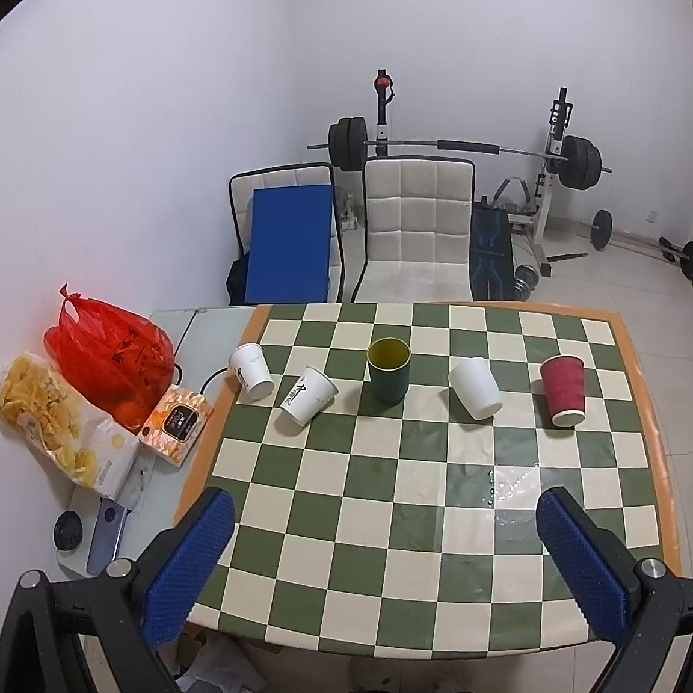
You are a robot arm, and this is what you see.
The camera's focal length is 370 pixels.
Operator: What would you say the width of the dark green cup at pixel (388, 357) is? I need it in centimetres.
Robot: About 6.2cm
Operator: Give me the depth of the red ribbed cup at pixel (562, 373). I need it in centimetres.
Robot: About 58.6cm
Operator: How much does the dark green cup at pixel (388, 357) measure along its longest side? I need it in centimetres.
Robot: About 11.1cm
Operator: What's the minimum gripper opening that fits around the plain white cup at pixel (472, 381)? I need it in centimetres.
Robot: About 6.8cm
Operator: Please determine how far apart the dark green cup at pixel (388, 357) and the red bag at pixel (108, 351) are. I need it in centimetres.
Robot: About 52.0cm
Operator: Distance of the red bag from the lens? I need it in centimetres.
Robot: About 54.0cm
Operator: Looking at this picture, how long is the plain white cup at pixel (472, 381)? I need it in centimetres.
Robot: About 10.3cm
